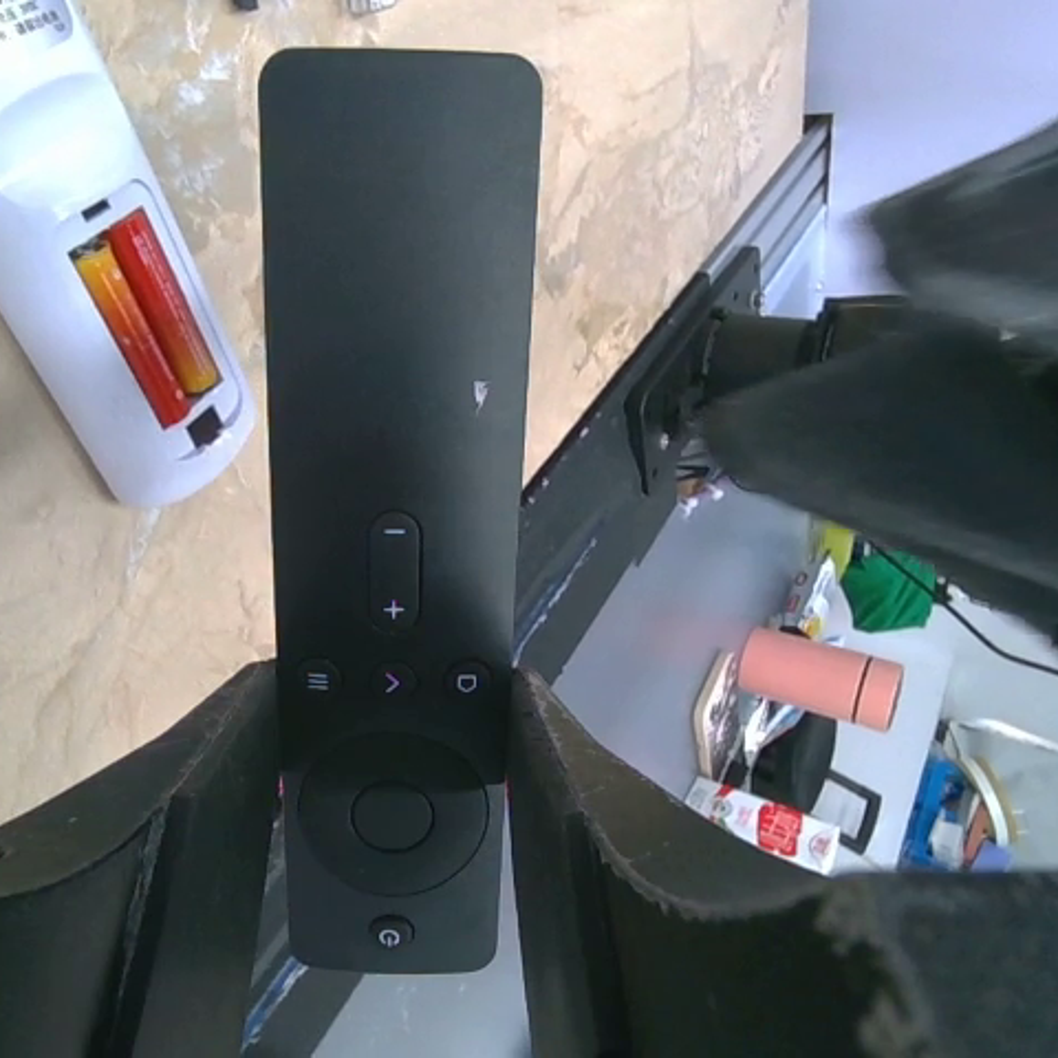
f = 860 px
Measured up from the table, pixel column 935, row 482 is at 0.175 m.
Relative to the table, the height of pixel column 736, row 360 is 0.035 m.
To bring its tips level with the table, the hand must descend 0.105 m.
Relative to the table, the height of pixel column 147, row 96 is 0.000 m.
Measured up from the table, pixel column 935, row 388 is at 0.171 m.
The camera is 0.188 m above the table.
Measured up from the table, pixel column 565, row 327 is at 0.000 m.
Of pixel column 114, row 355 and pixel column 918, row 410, pixel column 918, row 410 is higher.
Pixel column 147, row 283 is 0.022 m above the table.
